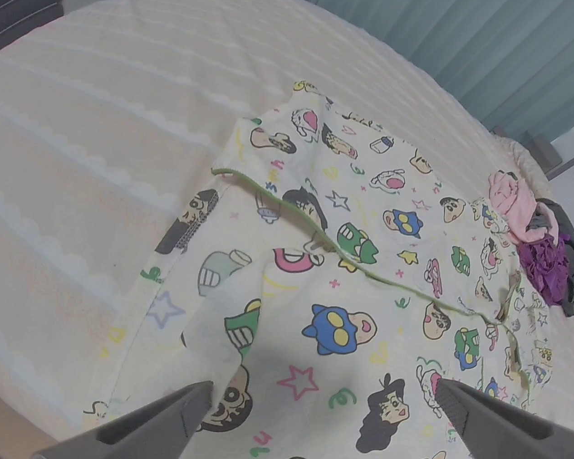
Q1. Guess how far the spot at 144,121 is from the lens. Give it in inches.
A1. It's about 8.7 inches away.

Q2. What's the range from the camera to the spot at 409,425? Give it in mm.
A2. I'd say 139 millimeters.

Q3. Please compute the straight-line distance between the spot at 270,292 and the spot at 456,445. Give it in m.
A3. About 0.249 meters apart.

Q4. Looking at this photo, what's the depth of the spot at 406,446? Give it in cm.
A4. Somewhere near 12.8 centimeters.

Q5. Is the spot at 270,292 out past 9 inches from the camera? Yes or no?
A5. No.

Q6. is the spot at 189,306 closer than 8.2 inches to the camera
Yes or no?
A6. Yes.

